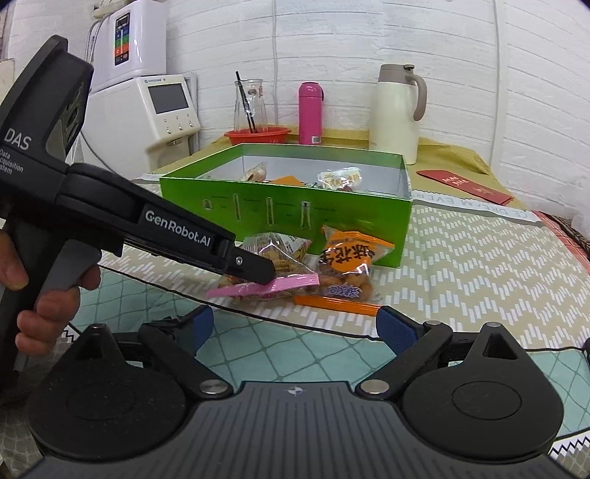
(1) The point at [371, 231] or the point at [342, 40], which one's closer? Return JSON.
Solution: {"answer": "point at [371, 231]"}
(2) how far is the point at [371, 231] from the point at [464, 100] in real life
(in inches) Return JSON.
Solution: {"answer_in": 26.4}
(3) how far away is the point at [463, 346] from the camera in this shot
(in inches) Return JSON.
Solution: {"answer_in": 3.1}
(4) Please tell me the depth of the point at [265, 30] as seen from the camera. (in inches) Return JSON.
Solution: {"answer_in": 26.1}
(5) The point at [135, 91] is how far from the camera (inches)? Return JSON.
Solution: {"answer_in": 24.2}
(6) How far is the point at [464, 100] from where the picture was taken (inches)? Return JSON.
Solution: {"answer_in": 23.6}
